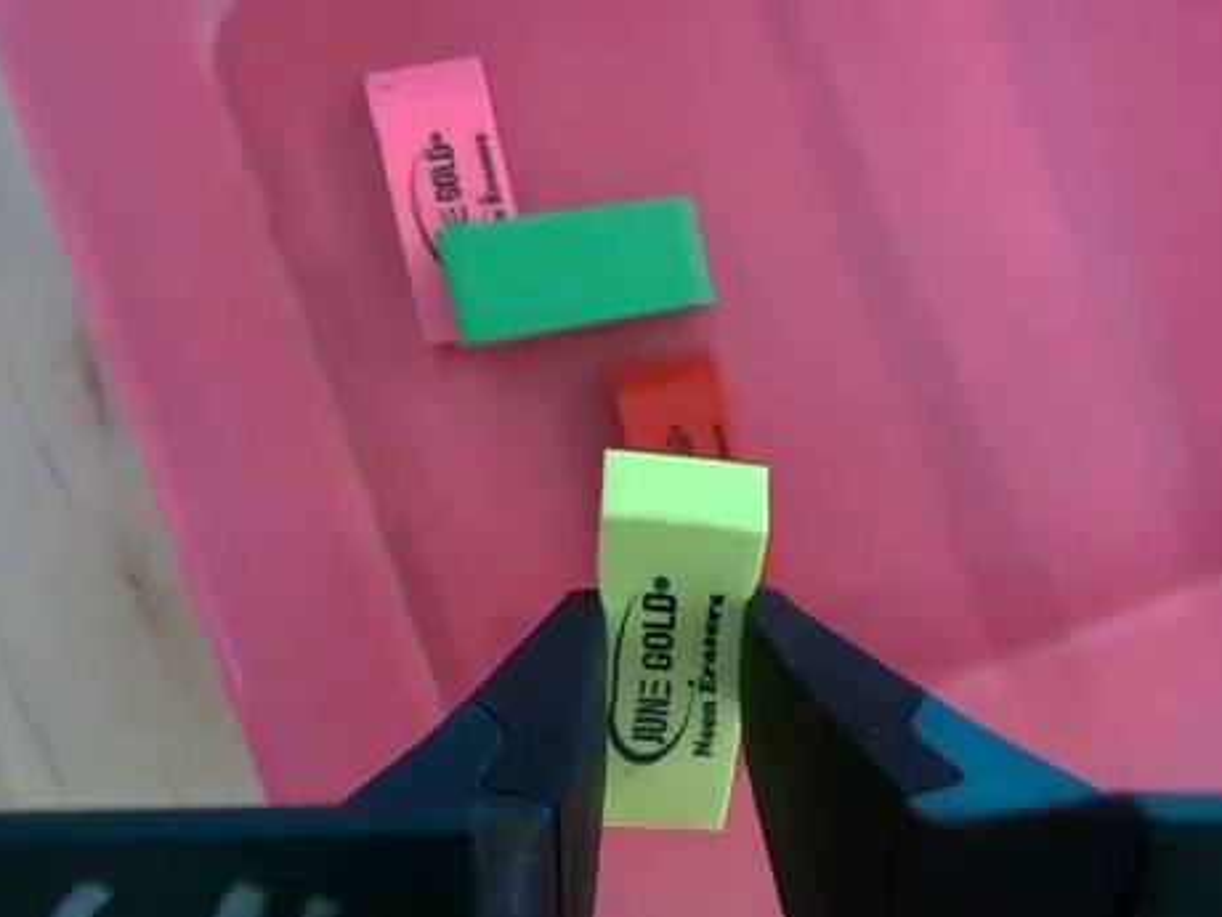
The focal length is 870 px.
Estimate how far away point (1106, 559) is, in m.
0.173
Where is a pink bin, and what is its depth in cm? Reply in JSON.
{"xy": [1063, 333], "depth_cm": 17.2}
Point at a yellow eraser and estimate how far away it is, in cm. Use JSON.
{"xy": [684, 509], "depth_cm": 9.9}
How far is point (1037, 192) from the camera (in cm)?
17.1
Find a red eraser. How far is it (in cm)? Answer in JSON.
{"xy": [668, 389], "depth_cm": 15.7}
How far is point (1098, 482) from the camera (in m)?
0.173
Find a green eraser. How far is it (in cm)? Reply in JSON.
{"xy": [585, 267], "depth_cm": 14.9}
